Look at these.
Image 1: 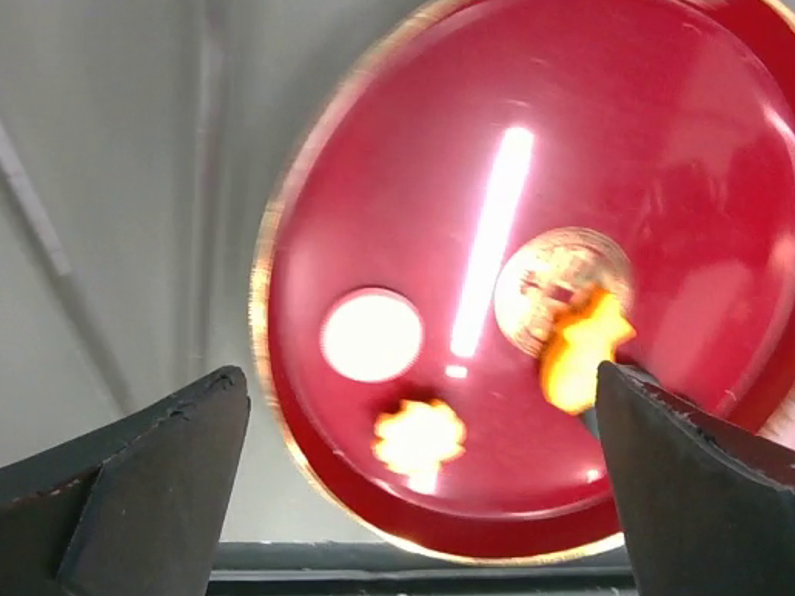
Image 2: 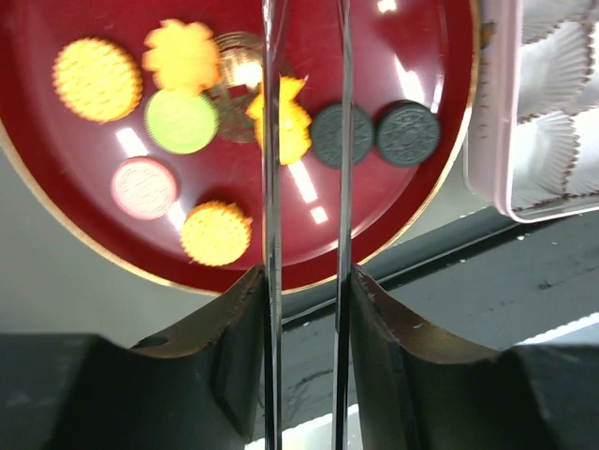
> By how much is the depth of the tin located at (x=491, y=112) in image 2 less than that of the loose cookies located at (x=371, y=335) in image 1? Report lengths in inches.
1.8 inches
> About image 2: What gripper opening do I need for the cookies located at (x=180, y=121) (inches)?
1.9 inches
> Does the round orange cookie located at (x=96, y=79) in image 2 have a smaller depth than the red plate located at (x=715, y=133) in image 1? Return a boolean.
True
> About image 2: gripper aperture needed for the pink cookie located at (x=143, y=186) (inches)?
1.7 inches
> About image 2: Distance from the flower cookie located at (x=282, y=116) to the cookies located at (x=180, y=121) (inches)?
2.7 inches
